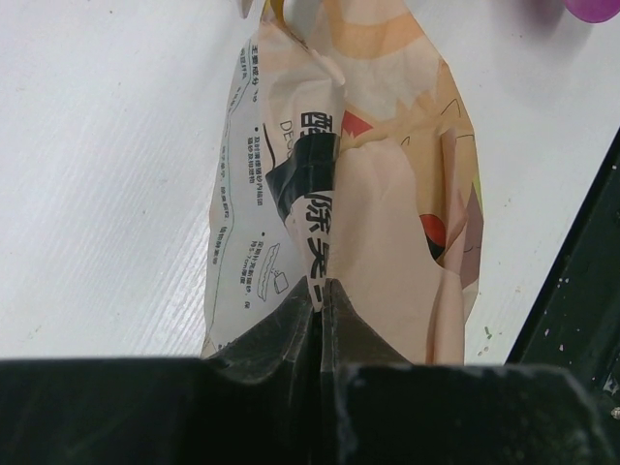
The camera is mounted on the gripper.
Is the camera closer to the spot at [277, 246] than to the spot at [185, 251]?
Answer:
yes
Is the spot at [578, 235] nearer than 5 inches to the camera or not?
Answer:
no
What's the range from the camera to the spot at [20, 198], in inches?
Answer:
10 inches
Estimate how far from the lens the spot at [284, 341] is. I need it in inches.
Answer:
3 inches
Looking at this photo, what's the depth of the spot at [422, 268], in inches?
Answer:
7 inches
